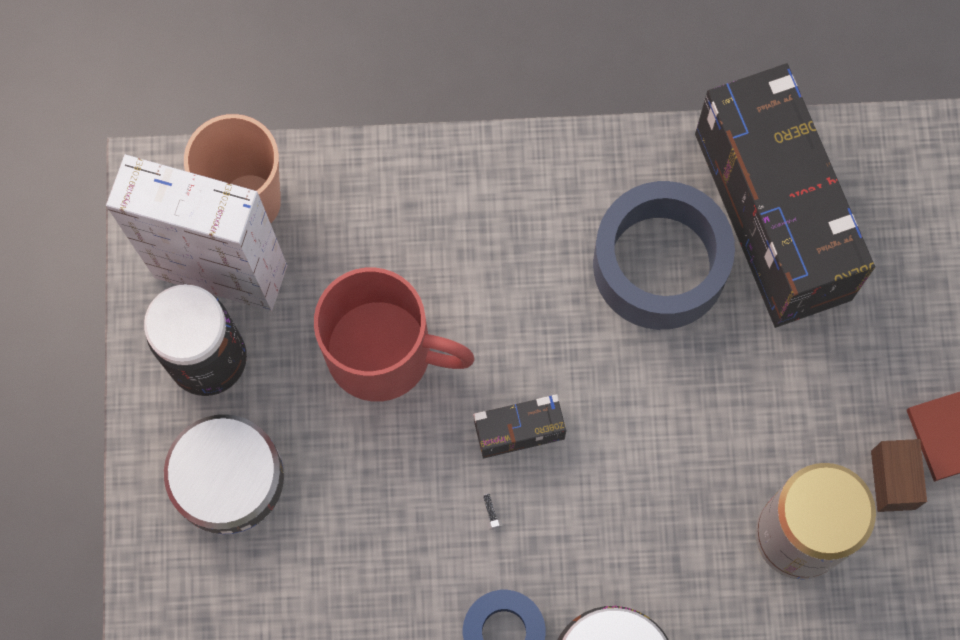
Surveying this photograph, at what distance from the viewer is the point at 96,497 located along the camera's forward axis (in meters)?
2.075

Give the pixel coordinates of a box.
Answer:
(782, 195)

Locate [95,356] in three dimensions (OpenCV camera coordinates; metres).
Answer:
(-0.447, 0.042, 2.117)

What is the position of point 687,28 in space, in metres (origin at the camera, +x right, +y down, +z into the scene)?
(0.252, -0.354, 2.212)

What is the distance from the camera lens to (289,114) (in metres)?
2.190

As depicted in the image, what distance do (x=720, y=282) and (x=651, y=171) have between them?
123 mm

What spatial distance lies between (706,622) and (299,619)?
298 millimetres

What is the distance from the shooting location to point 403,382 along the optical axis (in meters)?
1.340

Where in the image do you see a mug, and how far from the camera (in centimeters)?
(379, 335), 138.3 centimeters

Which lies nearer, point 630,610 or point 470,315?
point 630,610

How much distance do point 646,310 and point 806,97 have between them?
927 millimetres

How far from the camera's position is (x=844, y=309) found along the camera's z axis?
1388 millimetres

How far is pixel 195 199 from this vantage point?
122.9 cm

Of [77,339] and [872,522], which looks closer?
[872,522]

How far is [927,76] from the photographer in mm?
2192

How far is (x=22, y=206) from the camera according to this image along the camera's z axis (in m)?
2.165

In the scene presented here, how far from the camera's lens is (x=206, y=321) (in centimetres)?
127.8

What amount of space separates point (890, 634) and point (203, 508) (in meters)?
0.508

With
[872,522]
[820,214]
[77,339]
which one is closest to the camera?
[872,522]
